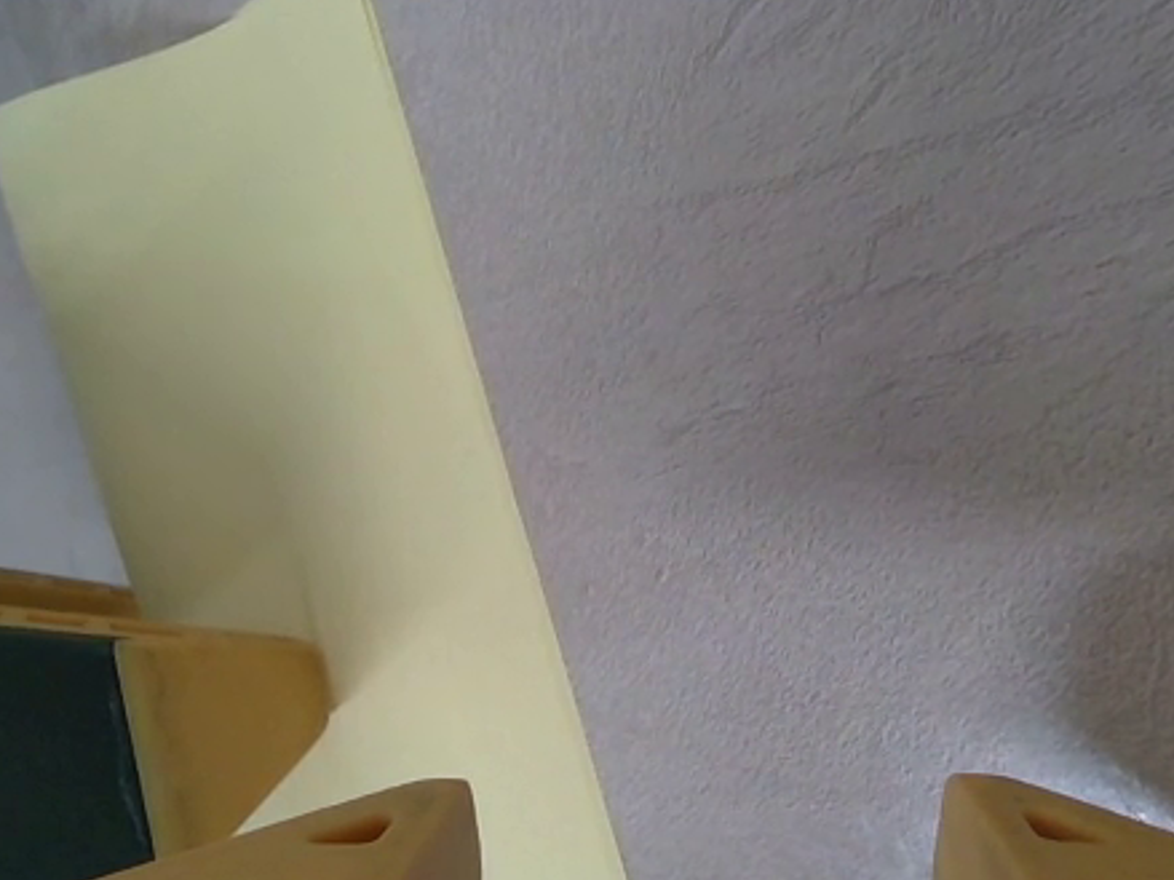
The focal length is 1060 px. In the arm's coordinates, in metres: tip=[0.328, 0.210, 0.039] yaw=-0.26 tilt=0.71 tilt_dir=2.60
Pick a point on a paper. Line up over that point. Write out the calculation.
Paper: pixel (217, 204)
Going straight down, the gripper lands at: (876, 703)
Error right in the picture ≈ -0.131 m
Error up in the picture ≈ 0.049 m
Picture right, in the arm's axes = (cos(yaw), sin(yaw)) = (cos(-0.26), sin(-0.26)) = (0.966, -0.257)
Picture up, in the arm's axes = (-sin(yaw), cos(yaw)) = (0.257, 0.966)
Move = error right * picture right + error up * picture up = -0.131 * (0.966, -0.257) + 0.049 * (0.257, 0.966) = (-0.114, 0.081) m
Target = tip + move = (0.328, 0.210) + (-0.114, 0.081) = (0.214, 0.291) m
Length of the move = sqrt((-0.114)^2 + 0.081^2) = 0.140 m
Lined up to begin with (within 0.02 m)? 0.140 >= 0.02, so no
